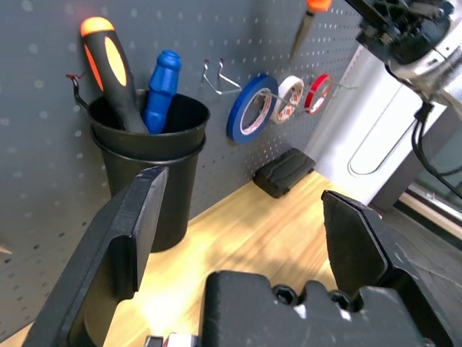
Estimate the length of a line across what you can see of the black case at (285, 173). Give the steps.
True size: about 8.2 cm
Edge pixels: (274, 160), (295, 184)
Size in the image = sqrt((295 - 274)^2 + (184 - 160)^2) = 32 px
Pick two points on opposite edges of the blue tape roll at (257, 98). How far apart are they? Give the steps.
True size: about 11.1 cm
Edge pixels: (236, 141), (269, 76)
Size in the image = sqrt((269 - 236)^2 + (141 - 76)^2) = 73 px
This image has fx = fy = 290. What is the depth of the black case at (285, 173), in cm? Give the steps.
Depth = focal length * true size / size in the image = 290 * 8.2 / 32 = 74.3 cm
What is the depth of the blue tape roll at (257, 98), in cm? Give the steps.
Depth = focal length * true size / size in the image = 290 * 11.1 / 73 = 44.1 cm
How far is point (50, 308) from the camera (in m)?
0.06
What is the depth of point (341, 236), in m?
0.11
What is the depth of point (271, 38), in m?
0.39
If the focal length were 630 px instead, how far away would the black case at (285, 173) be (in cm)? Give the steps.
Depth = focal length * true size / size in the image = 630 * 8.2 / 32 = 161.4 cm
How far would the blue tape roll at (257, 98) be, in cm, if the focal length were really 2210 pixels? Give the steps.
Depth = focal length * true size / size in the image = 2210 * 11.1 / 73 = 336.0 cm
